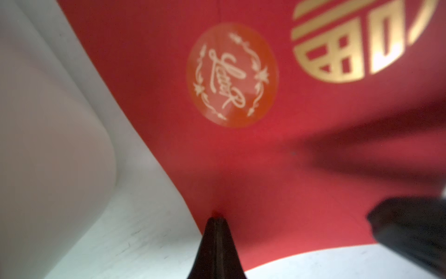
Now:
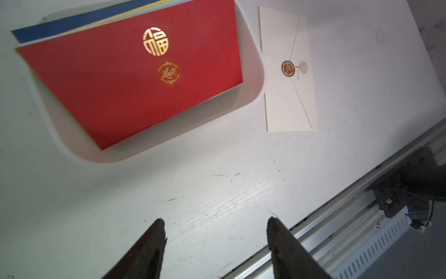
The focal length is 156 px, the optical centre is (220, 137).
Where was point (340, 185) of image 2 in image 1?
out of view
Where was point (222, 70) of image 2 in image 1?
out of view
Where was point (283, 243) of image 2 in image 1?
on the gripper
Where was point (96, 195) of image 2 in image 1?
out of view
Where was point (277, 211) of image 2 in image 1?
out of view
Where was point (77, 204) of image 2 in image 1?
out of view
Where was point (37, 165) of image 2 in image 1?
out of view
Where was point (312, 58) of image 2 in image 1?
out of view
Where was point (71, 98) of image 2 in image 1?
out of view
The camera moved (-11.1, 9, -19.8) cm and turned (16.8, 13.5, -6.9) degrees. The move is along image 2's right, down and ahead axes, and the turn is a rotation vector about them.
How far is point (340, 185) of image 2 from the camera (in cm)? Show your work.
Match in image 1: out of view, so can't triangulate
Depth ~ 30.1 cm
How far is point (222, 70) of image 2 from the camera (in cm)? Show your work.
Match in image 1: out of view, so can't triangulate
Depth ~ 22.5 cm
